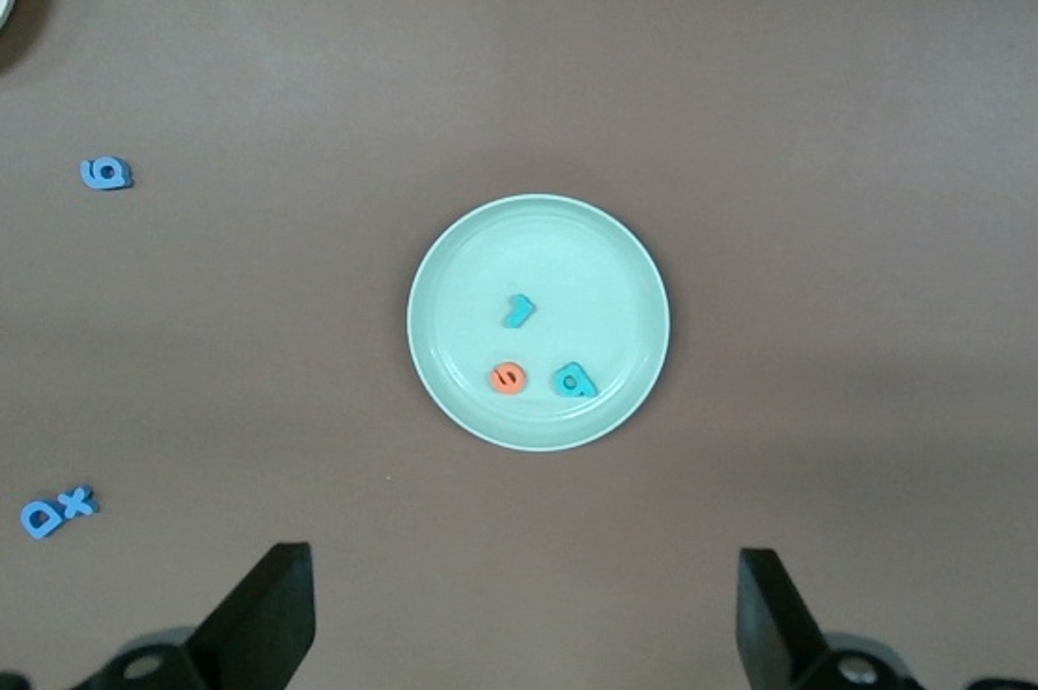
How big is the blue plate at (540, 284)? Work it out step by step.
Actual size: about 20.0 cm
Edges: (407, 322), (669, 322)
Size in pixels = 669 - 407 = 262 px
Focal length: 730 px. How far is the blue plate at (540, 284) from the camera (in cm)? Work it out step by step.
Depth = focal length * actual size / size in pixels = 730 * 20.0 / 262 = 55.7 cm
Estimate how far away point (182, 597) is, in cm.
62.4
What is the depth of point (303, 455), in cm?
59.9
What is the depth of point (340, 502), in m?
0.605
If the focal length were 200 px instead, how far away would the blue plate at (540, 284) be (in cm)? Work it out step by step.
Depth = focal length * actual size / size in pixels = 200 * 20.0 / 262 = 15.3 cm
